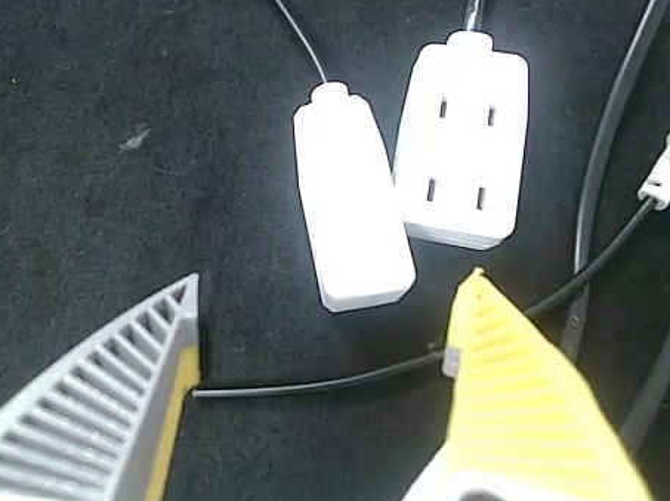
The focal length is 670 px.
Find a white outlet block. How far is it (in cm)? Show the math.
Location: (462, 132)
Edges: (449, 242), (474, 32)
Apparent size = √((474 − 449)² + (242 − 32)²) = 211 px
Actual size ≈ 5.5 cm
Depth = focal length × actual size ÷ apparent size = 670 × 5.5 ÷ 211 = 17.5 cm
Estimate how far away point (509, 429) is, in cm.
9.2
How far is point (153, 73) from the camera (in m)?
0.188
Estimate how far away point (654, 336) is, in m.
0.165
